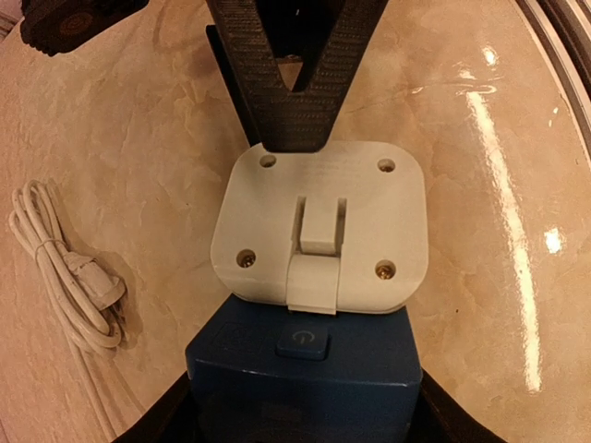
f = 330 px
What distance is the point at (x=416, y=239) from the camera at? ~8.7 cm
What distance is the point at (x=332, y=157) from the camera at? ~10.2 cm
What distance is the point at (x=279, y=317) from the camera at? ~8.8 cm
What distance is the point at (x=166, y=208) from the camera at? ~19.3 cm
What distance is the point at (x=402, y=191) from the camera at? ~9.4 cm
What distance is the point at (x=541, y=291) from the camera at? ~12.6 cm
